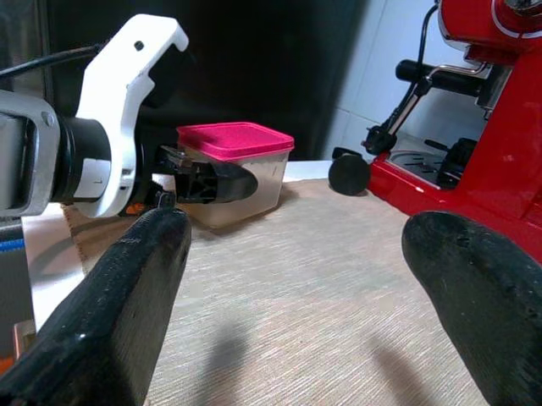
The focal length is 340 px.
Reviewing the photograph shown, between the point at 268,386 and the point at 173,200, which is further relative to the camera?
the point at 173,200

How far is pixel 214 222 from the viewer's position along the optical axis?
0.279m

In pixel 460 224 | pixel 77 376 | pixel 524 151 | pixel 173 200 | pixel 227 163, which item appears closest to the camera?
pixel 77 376

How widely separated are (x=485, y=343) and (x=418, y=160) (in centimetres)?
44.2

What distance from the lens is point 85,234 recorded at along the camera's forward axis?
245 mm

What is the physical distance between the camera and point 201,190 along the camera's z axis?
0.229 m

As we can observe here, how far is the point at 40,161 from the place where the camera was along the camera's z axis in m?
0.155

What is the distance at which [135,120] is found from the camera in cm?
18.6

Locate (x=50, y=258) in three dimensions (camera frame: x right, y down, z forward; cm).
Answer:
(-14.1, 3.8, 21.8)

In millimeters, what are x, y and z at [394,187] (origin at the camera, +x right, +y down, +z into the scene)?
(147, -14, 405)

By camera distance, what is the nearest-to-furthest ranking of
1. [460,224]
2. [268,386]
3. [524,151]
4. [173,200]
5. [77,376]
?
[77,376], [460,224], [268,386], [173,200], [524,151]

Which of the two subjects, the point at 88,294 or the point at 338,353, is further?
the point at 338,353

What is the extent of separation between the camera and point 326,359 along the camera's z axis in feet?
0.610

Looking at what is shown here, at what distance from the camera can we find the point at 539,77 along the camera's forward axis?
29.3cm

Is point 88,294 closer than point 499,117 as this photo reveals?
Yes

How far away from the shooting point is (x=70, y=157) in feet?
0.547

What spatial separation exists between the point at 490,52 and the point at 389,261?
0.232 metres

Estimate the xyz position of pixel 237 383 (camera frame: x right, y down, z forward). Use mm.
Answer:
(-16, 89, 164)

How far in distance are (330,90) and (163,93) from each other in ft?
1.835

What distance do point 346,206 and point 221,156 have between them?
182 millimetres

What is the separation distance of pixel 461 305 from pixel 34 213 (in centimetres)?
18.1

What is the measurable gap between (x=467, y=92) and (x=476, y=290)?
431 millimetres

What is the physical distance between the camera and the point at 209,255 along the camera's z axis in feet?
0.828
